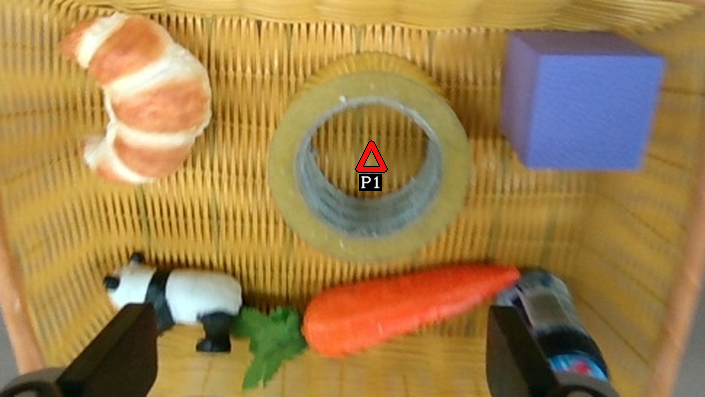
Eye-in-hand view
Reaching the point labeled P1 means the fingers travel 1.9 centimeters to the right, 2.5 centimeters up and 19.8 centimeters forward.
